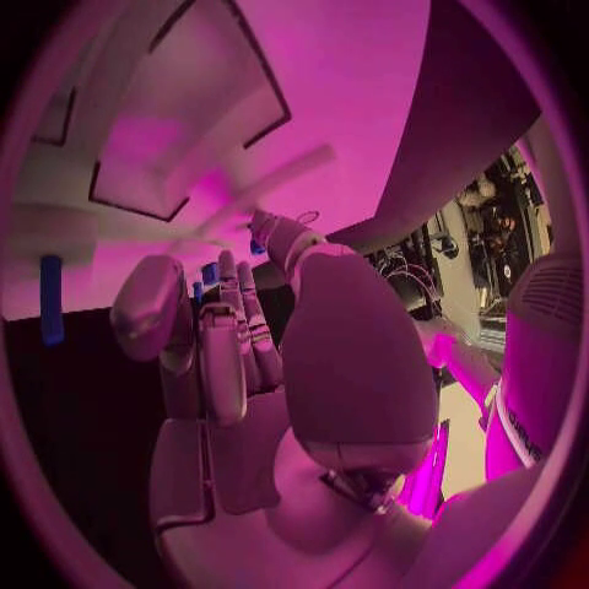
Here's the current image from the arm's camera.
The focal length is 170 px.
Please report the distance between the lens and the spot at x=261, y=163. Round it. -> That's 3 inches.
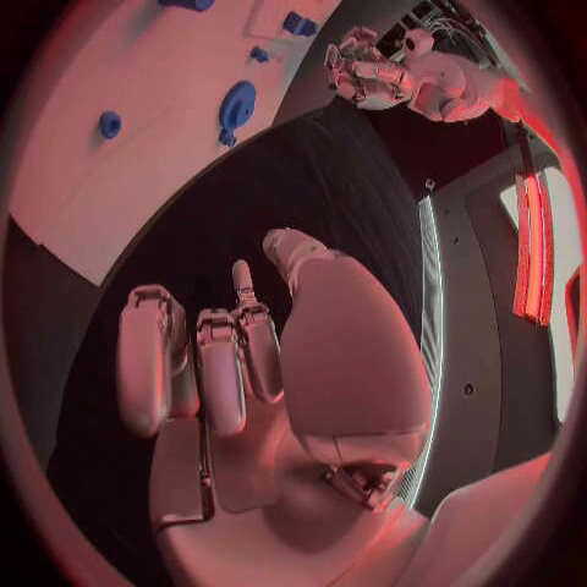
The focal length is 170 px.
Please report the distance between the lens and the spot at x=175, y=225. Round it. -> That's 8 inches.
